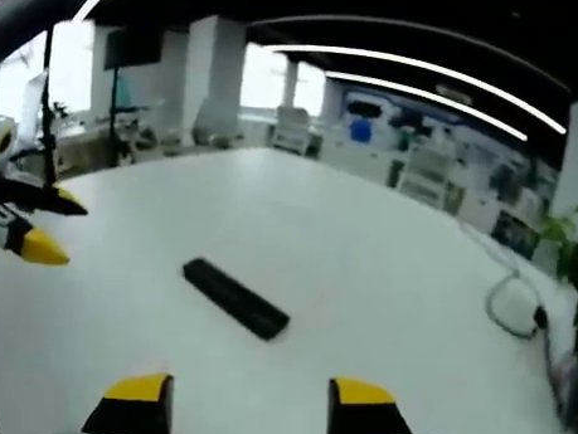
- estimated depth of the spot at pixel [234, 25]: 3.26 m
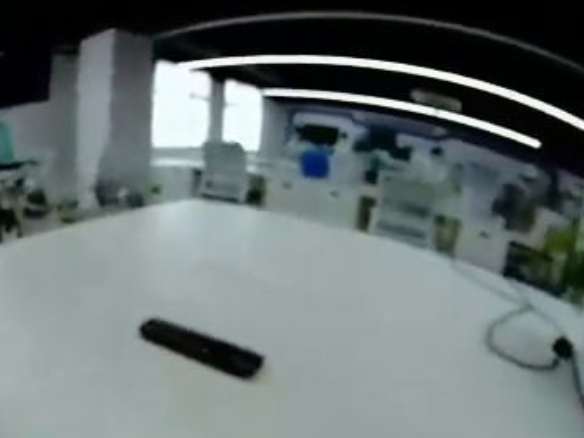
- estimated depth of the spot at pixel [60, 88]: 3.02 m
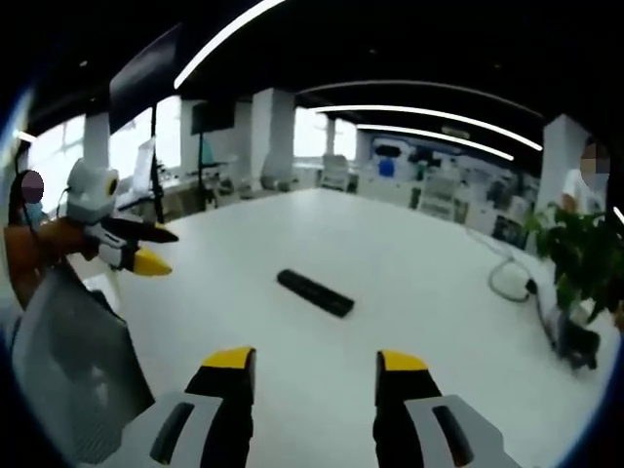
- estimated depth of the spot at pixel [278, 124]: 3.39 m
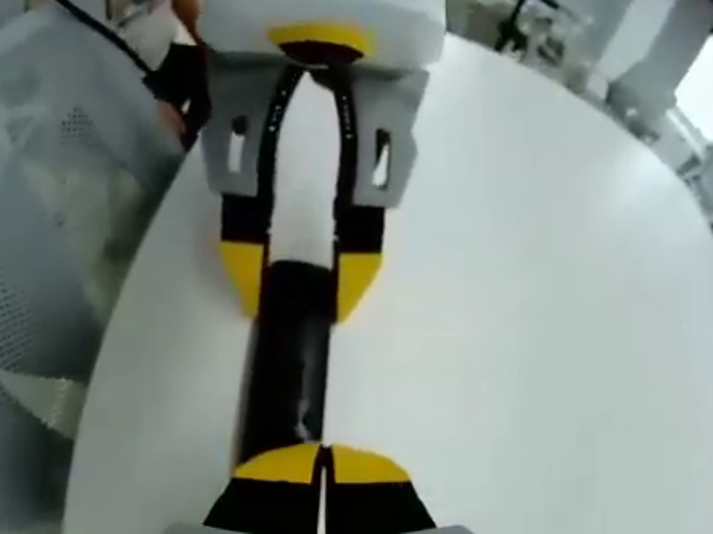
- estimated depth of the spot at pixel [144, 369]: 0.15 m
